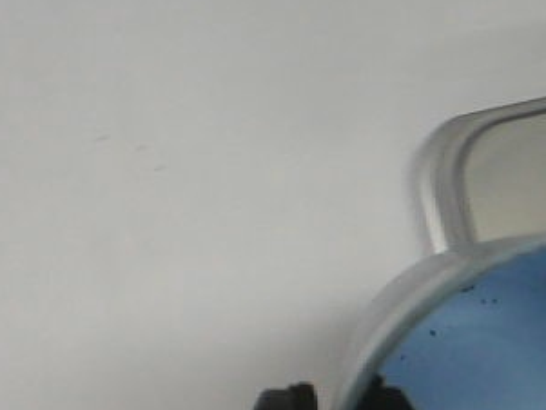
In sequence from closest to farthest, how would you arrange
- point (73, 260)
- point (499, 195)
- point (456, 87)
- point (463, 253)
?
point (463, 253)
point (499, 195)
point (73, 260)
point (456, 87)

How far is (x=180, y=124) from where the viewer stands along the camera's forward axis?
0.31 metres

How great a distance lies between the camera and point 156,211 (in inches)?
11.78

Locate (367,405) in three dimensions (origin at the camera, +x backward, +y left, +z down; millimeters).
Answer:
(-116, -12, 26)

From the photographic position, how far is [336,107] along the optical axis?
1.030ft

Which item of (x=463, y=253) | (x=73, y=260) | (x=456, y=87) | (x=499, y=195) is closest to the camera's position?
(x=463, y=253)

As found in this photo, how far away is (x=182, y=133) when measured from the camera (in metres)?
0.31

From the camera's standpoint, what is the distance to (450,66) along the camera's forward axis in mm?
322

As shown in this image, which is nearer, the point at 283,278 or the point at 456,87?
the point at 283,278

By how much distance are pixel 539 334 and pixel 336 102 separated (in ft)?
0.49

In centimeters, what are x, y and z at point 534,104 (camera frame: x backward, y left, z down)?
(-28.2, -8.3, -3.2)

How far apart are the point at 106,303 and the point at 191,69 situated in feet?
0.28

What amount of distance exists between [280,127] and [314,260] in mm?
48

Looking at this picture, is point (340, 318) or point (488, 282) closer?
point (488, 282)

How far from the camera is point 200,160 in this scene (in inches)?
12.00

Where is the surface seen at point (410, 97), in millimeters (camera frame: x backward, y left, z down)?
(-317, -49, -39)

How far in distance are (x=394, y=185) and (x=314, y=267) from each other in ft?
0.13

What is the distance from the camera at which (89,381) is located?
284 mm

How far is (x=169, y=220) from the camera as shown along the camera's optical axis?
29.9 cm

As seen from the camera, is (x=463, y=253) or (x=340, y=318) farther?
(x=340, y=318)

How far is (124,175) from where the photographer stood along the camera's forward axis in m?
0.30

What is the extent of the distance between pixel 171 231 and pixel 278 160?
4.4 centimetres

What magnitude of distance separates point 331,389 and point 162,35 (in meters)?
0.13
